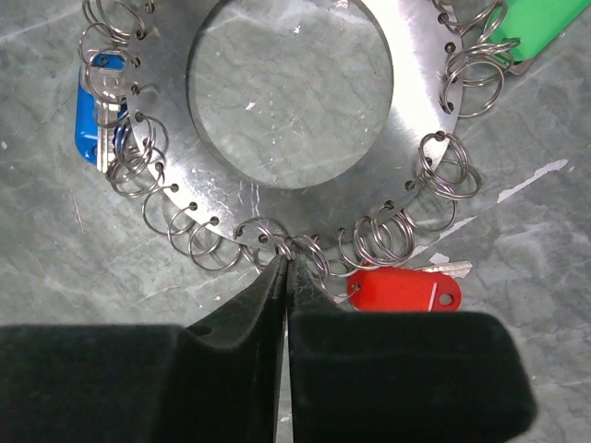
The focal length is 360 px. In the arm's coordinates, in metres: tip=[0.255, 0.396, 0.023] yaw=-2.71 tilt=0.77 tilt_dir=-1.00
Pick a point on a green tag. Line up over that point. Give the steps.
Green tag: at (540, 23)
Where the gripper would land: (299, 253)
Gap right in the picture ≈ 0.091 m
Gap up in the picture ≈ 0.091 m
Picture right, in the arm's axes = (cos(yaw), sin(yaw)) = (cos(-2.71), sin(-2.71)) = (-0.908, -0.418)
Picture up, in the arm's axes = (-sin(yaw), cos(yaw)) = (0.418, -0.908)
Move = gap right × picture right + gap up × picture up = 0.091 × (-0.908, -0.418) + 0.091 × (0.418, -0.908) = (-0.045, -0.121) m
New position = tip + move = (0.255, 0.396) + (-0.045, -0.121) = (0.210, 0.275) m
Distance to move = √((-0.045)² + (-0.121)²) = 0.129 m
Lined up already (within 0.02 m)? 0.129 ≥ 0.02, so no
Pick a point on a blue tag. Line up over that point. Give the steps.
Blue tag: at (92, 120)
Where the gripper would land: (299, 253)
Gap right in the picture ≈ -0.092 m
Gap up in the picture ≈ 0.059 m
Picture right, in the arm's axes = (cos(yaw), sin(yaw)) = (cos(-2.71), sin(-2.71)) = (-0.908, -0.418)
Picture up, in the arm's axes = (-sin(yaw), cos(yaw)) = (0.418, -0.908)
Move = gap right × picture right + gap up × picture up = -0.092 × (-0.908, -0.418) + 0.059 × (0.418, -0.908) = (0.108, -0.015) m
New position = tip + move = (0.255, 0.396) + (0.108, -0.015) = (0.363, 0.381) m
Distance to move = √(0.108² + (-0.015)²) = 0.109 m
Lined up already (within 0.02 m)? 0.109 ≥ 0.02, so no
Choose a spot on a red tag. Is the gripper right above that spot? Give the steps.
Red tag: at (404, 289)
Where the gripper would land: (299, 253)
Gap right in the picture ≈ 0.046 m
Gap up in the picture ≈ -0.013 m
Picture right, in the arm's axes = (cos(yaw), sin(yaw)) = (cos(-2.71), sin(-2.71)) = (-0.908, -0.418)
Picture up, in the arm's axes = (-sin(yaw), cos(yaw)) = (0.418, -0.908)
Move = gap right × picture right + gap up × picture up = 0.046 × (-0.908, -0.418) + (-0.013) × (0.418, -0.908) = (-0.047, -0.007) m
New position = tip + move = (0.255, 0.396) + (-0.047, -0.007) = (0.208, 0.389) m
Distance to move = √((-0.047)² + (-0.007)²) = 0.048 m
Lined up (within 0.02 m)? 0.048 ≥ 0.02, so no
